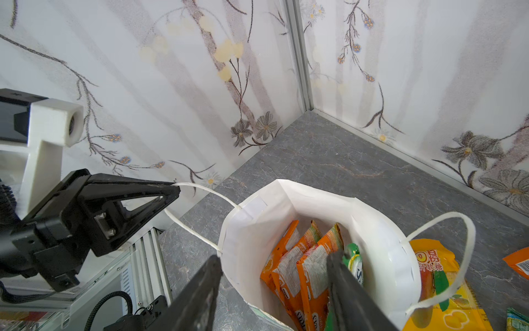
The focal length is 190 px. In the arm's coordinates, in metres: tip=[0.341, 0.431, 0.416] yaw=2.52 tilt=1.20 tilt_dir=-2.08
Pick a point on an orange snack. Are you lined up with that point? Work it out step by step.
Orange snack: pixel (291, 237)
Spot straight below the gripper: (327, 320)
Error right in the picture ≈ -0.030 m
Error up in the picture ≈ 0.100 m
Picture right, in the arm's axes = (cos(yaw), sin(yaw)) = (cos(2.52), sin(2.52)) = (-0.813, 0.582)
Picture up, in the arm's axes = (-sin(yaw), cos(yaw)) = (-0.582, -0.813)
Move = error right * picture right + error up * picture up = -0.030 * (-0.813, 0.582) + 0.100 * (-0.582, -0.813) = (-0.034, -0.099) m
New position = tip + move = (0.341, 0.431) + (-0.034, -0.099) = (0.307, 0.332) m
Distance to move = sqrt((-0.034)^2 + (-0.099)^2) = 0.105 m
Lined up (within 0.02 m)? 0.105 >= 0.02, so no
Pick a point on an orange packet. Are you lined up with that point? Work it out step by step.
Orange packet: pixel (285, 277)
Spot straight below the gripper: (327, 320)
Error right in the picture ≈ -0.043 m
Error up in the picture ≈ 0.042 m
Picture right, in the arm's axes = (cos(yaw), sin(yaw)) = (cos(2.52), sin(2.52)) = (-0.813, 0.582)
Picture up, in the arm's axes = (-sin(yaw), cos(yaw)) = (-0.582, -0.813)
Move = error right * picture right + error up * picture up = -0.043 * (-0.813, 0.582) + 0.042 * (-0.582, -0.813) = (0.011, -0.059) m
New position = tip + move = (0.341, 0.431) + (0.011, -0.059) = (0.352, 0.372) m
Distance to move = sqrt(0.011^2 + (-0.059)^2) = 0.060 m
Lined up (within 0.02 m)? 0.060 >= 0.02, so no
